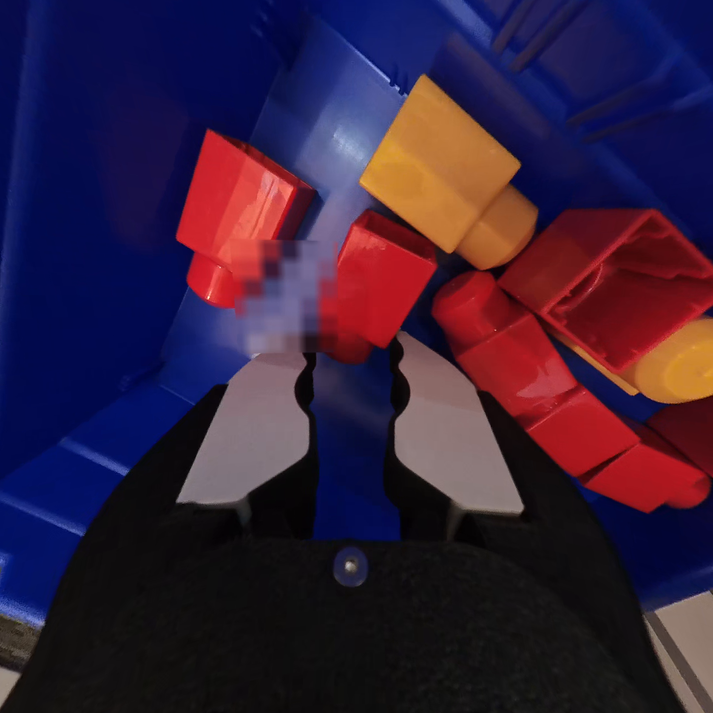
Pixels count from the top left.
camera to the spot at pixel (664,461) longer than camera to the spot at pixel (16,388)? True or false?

True

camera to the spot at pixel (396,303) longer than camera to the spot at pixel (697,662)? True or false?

False

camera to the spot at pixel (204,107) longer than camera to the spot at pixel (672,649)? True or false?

False

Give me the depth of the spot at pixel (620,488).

Approximately 141mm

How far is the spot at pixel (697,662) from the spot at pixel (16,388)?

Approximately 1999mm

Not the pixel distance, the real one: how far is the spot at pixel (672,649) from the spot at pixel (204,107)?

Approximately 1996mm

